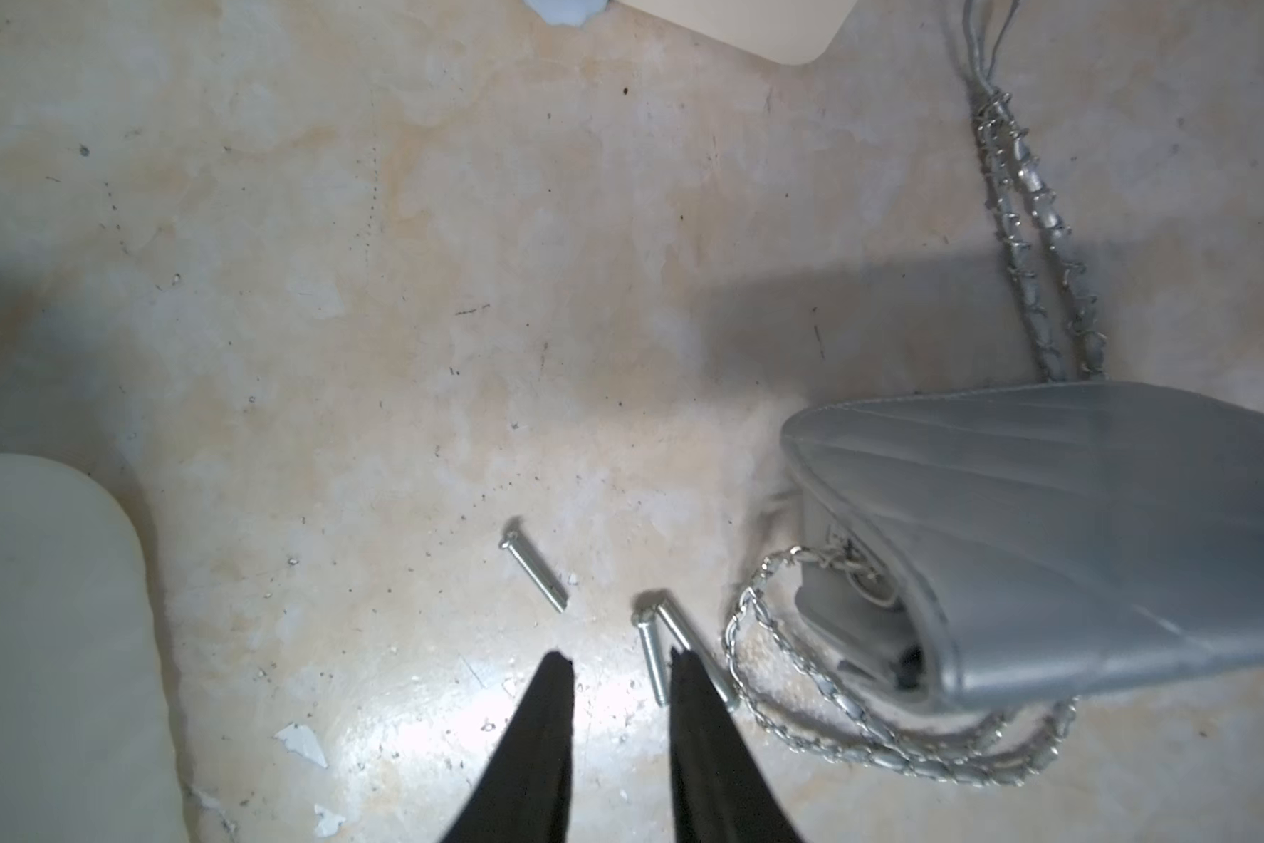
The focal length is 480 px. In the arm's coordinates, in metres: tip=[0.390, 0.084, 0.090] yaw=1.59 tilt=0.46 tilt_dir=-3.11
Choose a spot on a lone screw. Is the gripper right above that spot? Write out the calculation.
Lone screw: at (535, 572)
Spot straight below the gripper: (598, 558)
Gap right in the image: about -0.022 m
Gap up in the image: about -0.004 m
Image right, in the arm's axes = (cos(yaw), sin(yaw)) = (cos(1.59), sin(1.59)) = (-0.019, 1.000)
Image up, in the arm's axes = (-sin(yaw), cos(yaw)) = (-1.000, -0.019)
Move = gap right * image right + gap up * image up = -0.022 * (-0.019, 1.000) + (-0.004) * (-1.000, -0.019) = (0.004, -0.022) m
Goal = tip + move = (0.390, 0.084) + (0.004, -0.022) = (0.394, 0.062) m
Distance to move = sqrt(0.004^2 + (-0.022)^2) = 0.022 m
Lined up (within 0.02 m)? 0.022 >= 0.02, so no
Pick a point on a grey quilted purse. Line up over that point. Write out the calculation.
Grey quilted purse: at (1050, 535)
Spot straight below the gripper: (598, 558)
Gap right in the image: about 0.089 m
Gap up in the image: about 0.028 m
Image right, in the arm's axes = (cos(yaw), sin(yaw)) = (cos(1.59), sin(1.59)) = (-0.019, 1.000)
Image up, in the arm's axes = (-sin(yaw), cos(yaw)) = (-1.000, -0.019)
Move = gap right * image right + gap up * image up = 0.089 * (-0.019, 1.000) + 0.028 * (-1.000, -0.019) = (-0.030, 0.088) m
Goal = tip + move = (0.390, 0.084) + (-0.030, 0.088) = (0.360, 0.172) m
Distance to move = sqrt((-0.030)^2 + 0.088^2) = 0.093 m
Lined up to begin with (within 0.02 m)? 0.093 >= 0.02, so no
